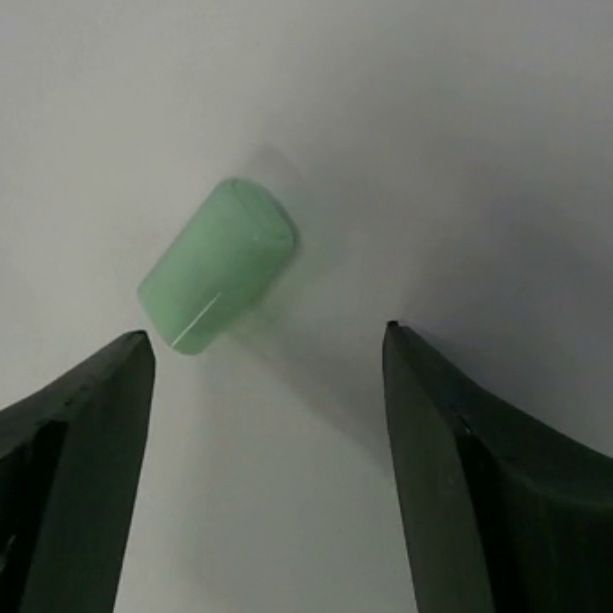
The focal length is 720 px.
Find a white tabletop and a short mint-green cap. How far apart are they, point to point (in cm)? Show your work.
White tabletop: pixel (523, 31), depth ≈ 13.4 cm
Short mint-green cap: pixel (217, 265), depth ≈ 16.7 cm
Gap across the image ≈ 7.6 cm
Depth gap = 16.7 - 13.4 = 3.3 cm
Straight-line distance = √(gap across the image² + depth gap²) = √(7.6² + 3.3²) = 8.3 cm
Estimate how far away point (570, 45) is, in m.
0.129
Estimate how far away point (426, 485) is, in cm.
10.6
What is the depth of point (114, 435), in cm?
11.7
